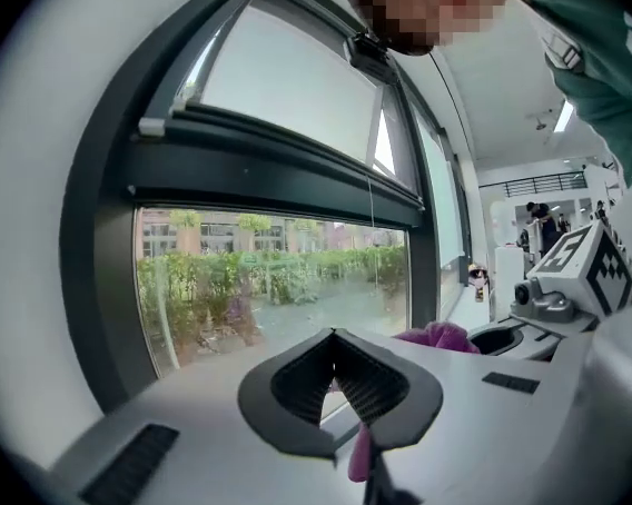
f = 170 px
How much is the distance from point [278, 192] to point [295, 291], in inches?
Close to 8.6 in.
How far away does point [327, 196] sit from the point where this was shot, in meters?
The camera is 0.300 m from point [327, 196].
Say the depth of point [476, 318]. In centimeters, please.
82.3 cm.
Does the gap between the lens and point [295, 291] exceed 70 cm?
No.
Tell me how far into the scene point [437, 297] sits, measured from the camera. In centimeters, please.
I'd say 59.0 cm.
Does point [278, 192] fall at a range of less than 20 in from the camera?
Yes.
